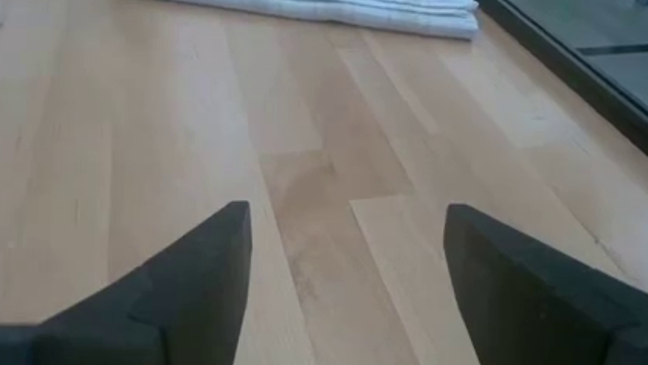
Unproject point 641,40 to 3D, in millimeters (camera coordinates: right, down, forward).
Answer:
(1579, -710, 2526)

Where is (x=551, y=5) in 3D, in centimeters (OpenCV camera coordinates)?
(123.9, -96.8, 272.5)

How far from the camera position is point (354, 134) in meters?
0.36

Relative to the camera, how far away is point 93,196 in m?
0.28

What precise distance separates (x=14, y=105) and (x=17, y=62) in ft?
0.19

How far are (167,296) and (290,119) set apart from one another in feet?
0.98

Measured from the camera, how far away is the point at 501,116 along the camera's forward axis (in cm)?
39.7

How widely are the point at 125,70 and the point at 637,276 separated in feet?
1.22

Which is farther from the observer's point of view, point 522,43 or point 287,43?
point 522,43

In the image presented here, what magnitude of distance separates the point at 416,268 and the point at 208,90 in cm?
20.5

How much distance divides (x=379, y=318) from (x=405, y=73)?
24.0cm

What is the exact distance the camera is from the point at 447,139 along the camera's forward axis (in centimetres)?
36.6

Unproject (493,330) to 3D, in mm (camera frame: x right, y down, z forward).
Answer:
(28, 25, 87)

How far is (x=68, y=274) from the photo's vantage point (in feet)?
0.80

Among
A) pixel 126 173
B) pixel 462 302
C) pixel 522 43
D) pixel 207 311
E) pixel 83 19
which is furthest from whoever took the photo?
pixel 522 43

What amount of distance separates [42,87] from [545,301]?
374 millimetres

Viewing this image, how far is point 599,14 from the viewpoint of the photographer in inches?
106.76

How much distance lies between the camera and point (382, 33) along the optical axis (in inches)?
18.73

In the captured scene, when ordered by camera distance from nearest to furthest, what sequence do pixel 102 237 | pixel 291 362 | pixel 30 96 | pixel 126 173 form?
pixel 291 362
pixel 102 237
pixel 126 173
pixel 30 96

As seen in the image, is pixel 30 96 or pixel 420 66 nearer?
pixel 30 96

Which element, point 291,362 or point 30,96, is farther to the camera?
point 30,96

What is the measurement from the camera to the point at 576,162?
366 millimetres

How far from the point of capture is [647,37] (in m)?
2.57
